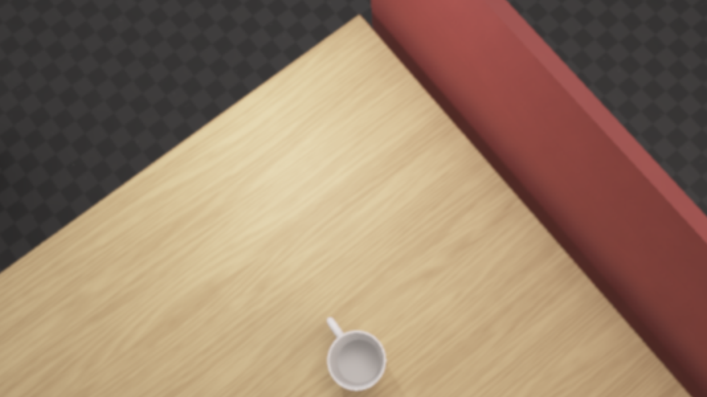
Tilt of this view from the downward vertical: 15°
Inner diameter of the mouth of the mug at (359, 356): 7.4cm
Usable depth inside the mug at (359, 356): 7.6cm
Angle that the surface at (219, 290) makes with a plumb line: 90°
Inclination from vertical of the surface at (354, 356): 90°
